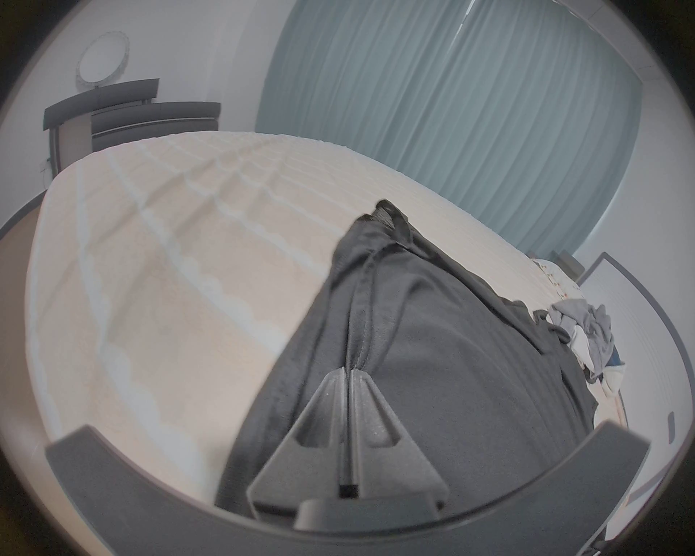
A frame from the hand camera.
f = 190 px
[request] Does the camera see the spot at pixel (374, 311) from a shorter distance than the spot at pixel (243, 200)? Format: JSON
[reply] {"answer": true}
[request] Does the camera see the spot at pixel (261, 268) from a shorter distance than the spot at pixel (506, 224)? Format: JSON
[reply] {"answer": true}
[request] Does the camera see the spot at pixel (188, 173) from a shorter distance than the spot at pixel (222, 348)? Format: JSON
[reply] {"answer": false}
[request] Taking depth into account, what's the distance between the spot at pixel (243, 200) and the spot at pixel (222, 348)? (Unit: mm) Format: JSON
[reply] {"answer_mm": 178}
[request] How far away does the spot at pixel (205, 325) sit from the point where this was shot? (Unit: mm) Format: JSON
[reply] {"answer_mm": 93}
